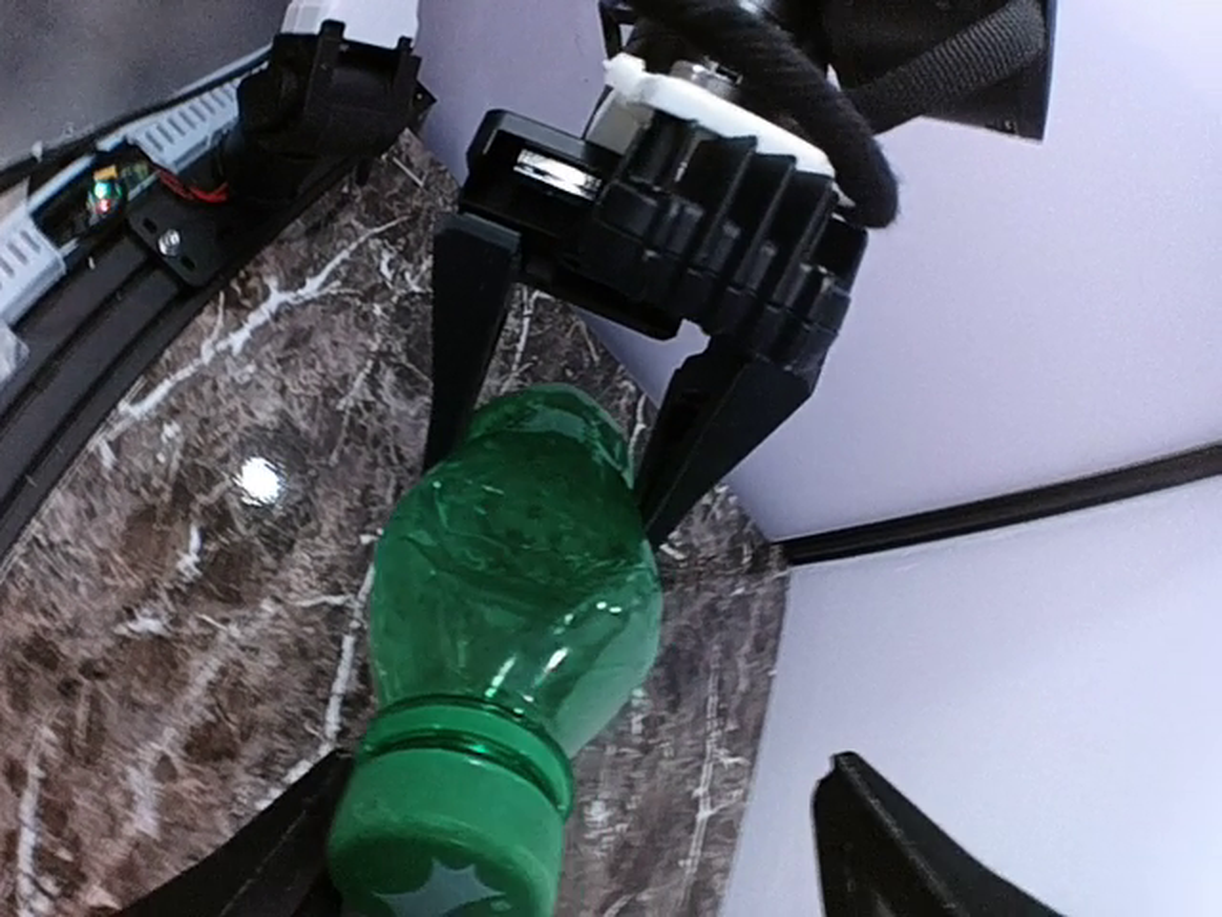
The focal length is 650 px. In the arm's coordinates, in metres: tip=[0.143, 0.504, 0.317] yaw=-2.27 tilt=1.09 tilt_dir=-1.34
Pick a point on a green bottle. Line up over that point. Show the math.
Green bottle: at (516, 616)
Going straight down, the gripper lands at: (168, 686)
Error right in the image ≈ -0.010 m (as if seen from straight overhead; perspective puts the point's pixel right of the landing spot)
Error up in the image ≈ 0.028 m
Image right, in the arm's axes = (cos(yaw), sin(yaw)) = (cos(-2.27), sin(-2.27)) = (-0.644, -0.765)
Image up, in the arm's axes = (-sin(yaw), cos(yaw)) = (0.765, -0.644)
Move = error right × image right + error up × image up = -0.010 × (-0.644, -0.765) + 0.028 × (0.765, -0.644) = (0.028, -0.010) m
Target = tip + move = (0.143, 0.504) + (0.028, -0.010) = (0.171, 0.494) m
Distance to move = √(0.028² + (-0.010)²) = 0.030 m
Already lined up (within 0.02 m)? 0.030 ≥ 0.02, so no
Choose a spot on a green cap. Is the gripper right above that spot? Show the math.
Green cap: at (443, 831)
Going straight down, the gripper lands at: (168, 686)
Error right in the image ≈ -0.037 m (as if seen from straight overhead; perspective puts the point's pixel right of the landing spot)
Error up in the image ≈ 0.000 m
Image right, in the arm's axes = (cos(yaw), sin(yaw)) = (cos(-2.27), sin(-2.27)) = (-0.644, -0.765)
Image up, in the arm's axes = (-sin(yaw), cos(yaw)) = (0.765, -0.644)
Move = error right × image right + error up × image up = -0.037 × (-0.644, -0.765) + 0.000 × (0.765, -0.644) = (0.024, 0.028) m
Target = tip + move = (0.143, 0.504) + (0.024, 0.028) = (0.167, 0.532) m
Distance to move = √(0.024² + 0.028²) = 0.037 m
Lined up (within 0.02 m)? 0.037 ≥ 0.02, so no
